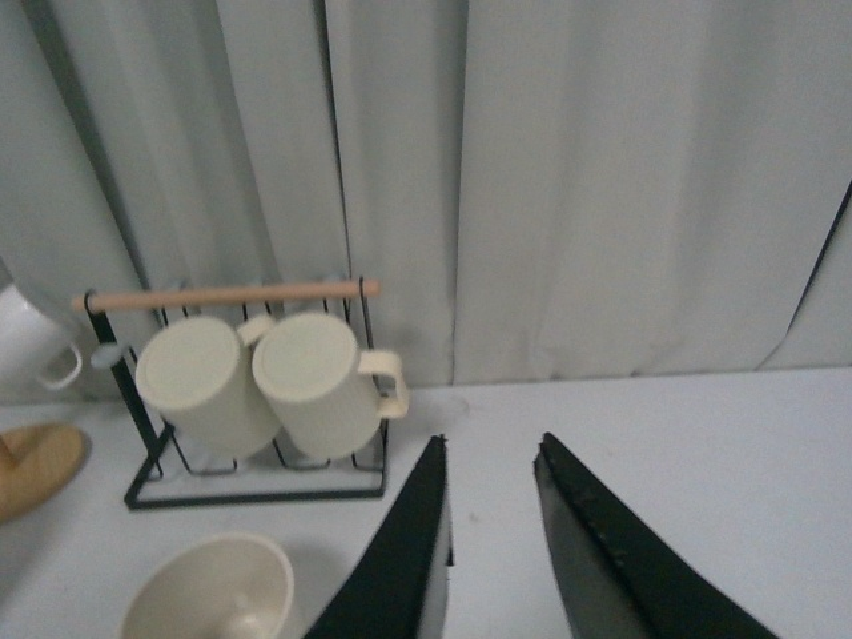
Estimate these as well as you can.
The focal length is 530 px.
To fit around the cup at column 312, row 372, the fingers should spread 8.1 cm.
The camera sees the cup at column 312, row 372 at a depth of 36.1 cm.
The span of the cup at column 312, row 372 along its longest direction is 11.5 cm.
